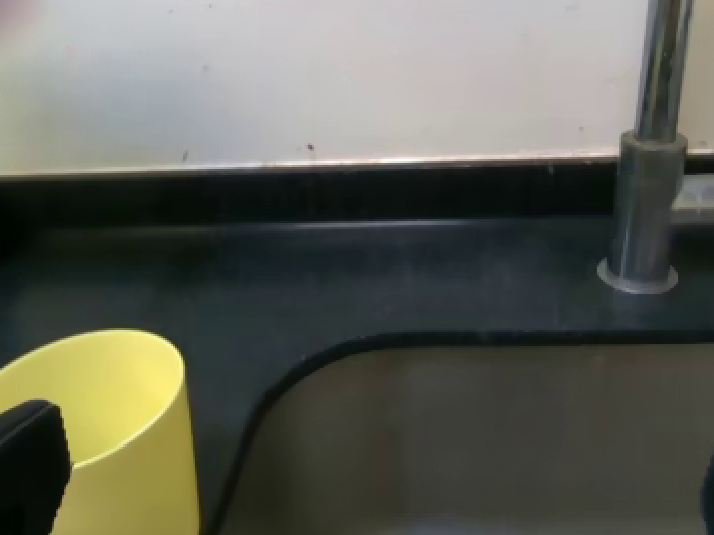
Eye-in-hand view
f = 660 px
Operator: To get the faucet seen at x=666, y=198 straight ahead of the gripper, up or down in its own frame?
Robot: Down
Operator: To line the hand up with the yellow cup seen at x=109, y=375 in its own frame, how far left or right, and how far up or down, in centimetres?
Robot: 11.7 centimetres to the left / 10.8 centimetres down
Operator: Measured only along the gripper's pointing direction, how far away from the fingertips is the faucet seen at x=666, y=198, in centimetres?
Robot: About 27.5 centimetres
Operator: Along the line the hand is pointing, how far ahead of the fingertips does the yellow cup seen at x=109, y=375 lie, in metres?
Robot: About 0.137 metres
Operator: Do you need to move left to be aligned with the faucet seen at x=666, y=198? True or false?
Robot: False
